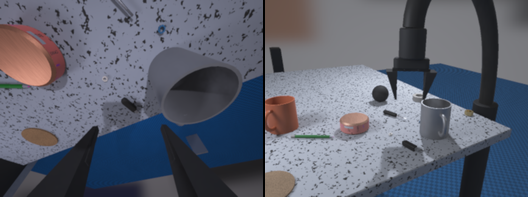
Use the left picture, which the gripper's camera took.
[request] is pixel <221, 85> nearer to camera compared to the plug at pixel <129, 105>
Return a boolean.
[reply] True
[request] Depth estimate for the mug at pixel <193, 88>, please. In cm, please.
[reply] 16.5 cm
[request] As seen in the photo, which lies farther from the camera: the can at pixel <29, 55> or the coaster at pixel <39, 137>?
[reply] The coaster
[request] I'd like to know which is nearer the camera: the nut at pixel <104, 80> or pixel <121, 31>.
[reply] Pixel <121, 31>
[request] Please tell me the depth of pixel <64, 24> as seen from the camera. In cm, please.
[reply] 13.8 cm
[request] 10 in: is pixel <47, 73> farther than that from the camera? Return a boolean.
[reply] False
